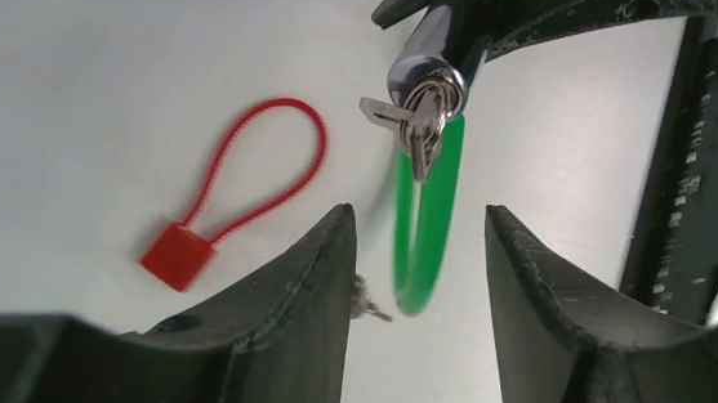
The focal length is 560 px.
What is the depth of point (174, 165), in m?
0.355
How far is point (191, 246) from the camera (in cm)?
33.9
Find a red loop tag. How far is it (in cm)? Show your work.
Location: (178, 256)
Endpoints: (152, 272), (313, 111)
Apparent span = √((313 − 152)² + (272 − 111)²) = 228 px
Real span ≈ 14.0 cm
Distance = focal length × real span / apparent span = 560 × 14.0 / 228 = 34.4 cm
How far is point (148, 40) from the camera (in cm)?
35.7
